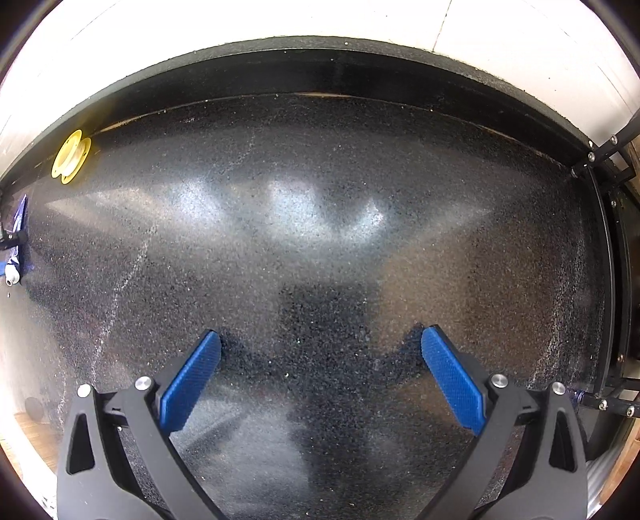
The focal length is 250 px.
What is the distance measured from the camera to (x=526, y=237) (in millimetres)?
157

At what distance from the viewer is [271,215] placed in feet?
0.524

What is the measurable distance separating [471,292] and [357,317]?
0.279 feet

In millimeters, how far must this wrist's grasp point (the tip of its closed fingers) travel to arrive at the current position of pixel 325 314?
22

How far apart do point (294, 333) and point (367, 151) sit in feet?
0.453

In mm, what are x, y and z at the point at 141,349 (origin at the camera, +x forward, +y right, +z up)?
(145, -137, -63)

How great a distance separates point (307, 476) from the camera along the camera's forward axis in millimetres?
131

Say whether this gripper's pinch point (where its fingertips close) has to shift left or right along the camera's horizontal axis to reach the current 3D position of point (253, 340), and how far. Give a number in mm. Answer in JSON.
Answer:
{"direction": "left", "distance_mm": 44}

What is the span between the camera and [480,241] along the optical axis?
0.157 meters

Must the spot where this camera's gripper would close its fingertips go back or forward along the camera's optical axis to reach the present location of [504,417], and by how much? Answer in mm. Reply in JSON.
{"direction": "back", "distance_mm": 81}

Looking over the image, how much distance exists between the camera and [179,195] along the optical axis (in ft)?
0.537

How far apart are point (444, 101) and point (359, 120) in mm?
84

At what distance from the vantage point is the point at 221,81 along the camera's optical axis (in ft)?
0.515

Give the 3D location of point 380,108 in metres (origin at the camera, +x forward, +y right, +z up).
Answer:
(0.176, 0.051, 0.136)

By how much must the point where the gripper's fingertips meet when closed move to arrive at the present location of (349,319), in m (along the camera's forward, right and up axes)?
(0.020, 0.017, 0.005)

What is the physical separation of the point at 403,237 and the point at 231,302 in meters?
0.120

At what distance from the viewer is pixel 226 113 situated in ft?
0.578

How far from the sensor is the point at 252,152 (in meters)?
0.168

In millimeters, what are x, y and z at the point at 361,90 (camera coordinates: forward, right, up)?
(169, 35, 150)

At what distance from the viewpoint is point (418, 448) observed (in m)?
0.133

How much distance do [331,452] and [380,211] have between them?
16.9cm

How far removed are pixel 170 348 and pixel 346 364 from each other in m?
0.122
